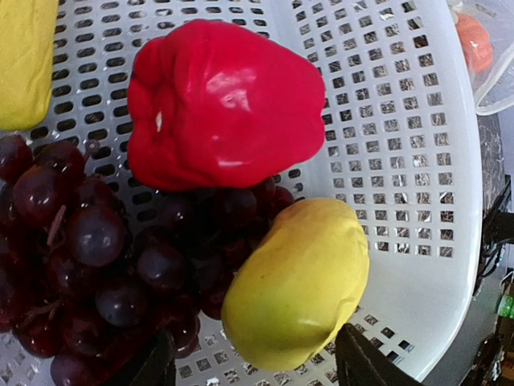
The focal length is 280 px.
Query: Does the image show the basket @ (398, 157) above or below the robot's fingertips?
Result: above
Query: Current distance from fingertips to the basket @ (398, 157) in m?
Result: 0.117 m
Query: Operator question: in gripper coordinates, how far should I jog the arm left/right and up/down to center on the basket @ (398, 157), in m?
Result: 0.079 m to the right / 0.050 m up
